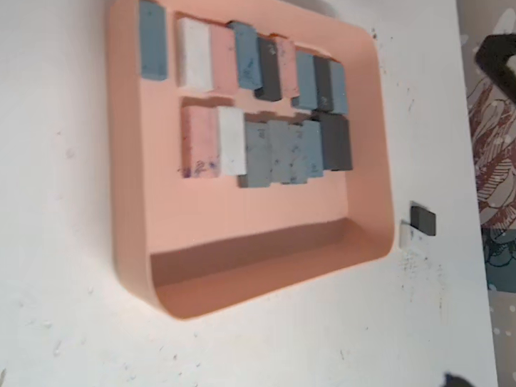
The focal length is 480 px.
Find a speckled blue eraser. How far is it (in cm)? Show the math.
Pixel: (152, 14)
Edges: (151, 1), (154, 80)
Size in the image = √((154 - 151)² + (80 - 1)²) = 79 px
Real size ≈ 4.7 cm
Distance from the camera = focal length · real size / size in the image = 480 · 4.7 / 79 = 28.6 cm
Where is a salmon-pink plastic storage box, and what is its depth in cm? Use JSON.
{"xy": [213, 242], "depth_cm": 32.7}
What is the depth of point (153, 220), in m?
0.294
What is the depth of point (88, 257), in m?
0.263
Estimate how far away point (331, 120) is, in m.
0.427
